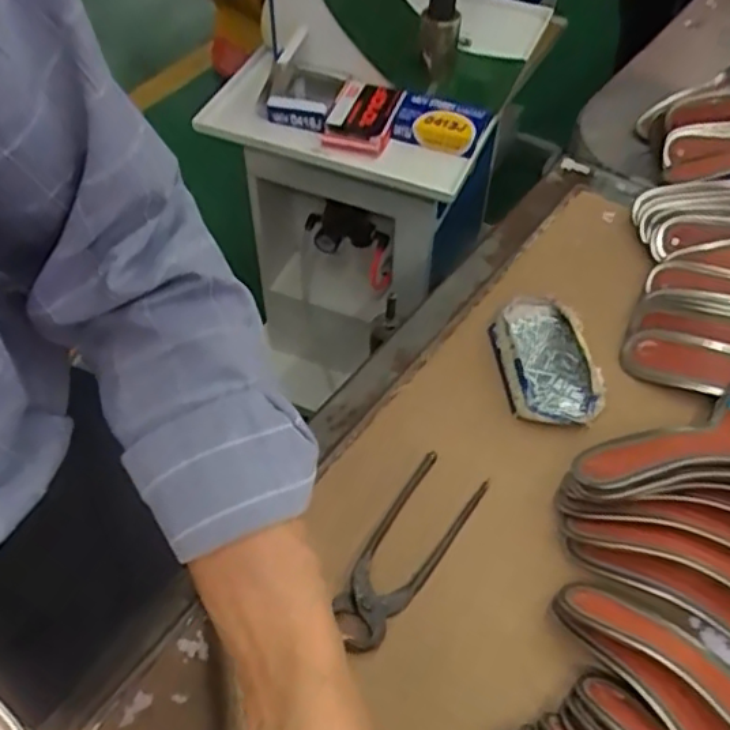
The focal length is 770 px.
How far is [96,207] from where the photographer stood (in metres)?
0.314

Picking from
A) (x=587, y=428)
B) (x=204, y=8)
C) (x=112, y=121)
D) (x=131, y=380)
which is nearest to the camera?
(x=112, y=121)

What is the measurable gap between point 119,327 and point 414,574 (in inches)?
12.28

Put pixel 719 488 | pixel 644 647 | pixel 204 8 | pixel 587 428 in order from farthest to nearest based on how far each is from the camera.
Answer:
1. pixel 204 8
2. pixel 587 428
3. pixel 719 488
4. pixel 644 647

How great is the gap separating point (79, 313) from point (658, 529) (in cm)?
42.3

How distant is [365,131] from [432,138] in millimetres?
88

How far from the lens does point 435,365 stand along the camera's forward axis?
69.2 cm

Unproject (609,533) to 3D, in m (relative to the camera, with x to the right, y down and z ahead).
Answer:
(0.178, 0.122, 0.557)

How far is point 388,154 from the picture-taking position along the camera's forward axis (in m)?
0.994

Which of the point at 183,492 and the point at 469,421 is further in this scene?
the point at 469,421

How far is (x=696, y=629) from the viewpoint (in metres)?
0.534

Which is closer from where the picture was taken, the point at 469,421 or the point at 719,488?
the point at 719,488

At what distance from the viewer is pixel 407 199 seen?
3.384 feet

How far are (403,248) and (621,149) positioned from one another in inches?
13.72

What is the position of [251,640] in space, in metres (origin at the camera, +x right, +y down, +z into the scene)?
(-0.047, 0.113, 0.314)

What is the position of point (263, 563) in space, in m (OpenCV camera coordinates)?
(-0.042, 0.083, 0.319)

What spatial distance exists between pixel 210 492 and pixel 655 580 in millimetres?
359

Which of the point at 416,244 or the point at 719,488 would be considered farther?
the point at 416,244

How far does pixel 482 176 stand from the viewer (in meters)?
1.267

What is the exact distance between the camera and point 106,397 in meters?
0.366

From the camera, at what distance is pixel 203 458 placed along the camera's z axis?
328 millimetres

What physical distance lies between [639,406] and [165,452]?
1.443 ft

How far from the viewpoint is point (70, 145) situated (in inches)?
12.08
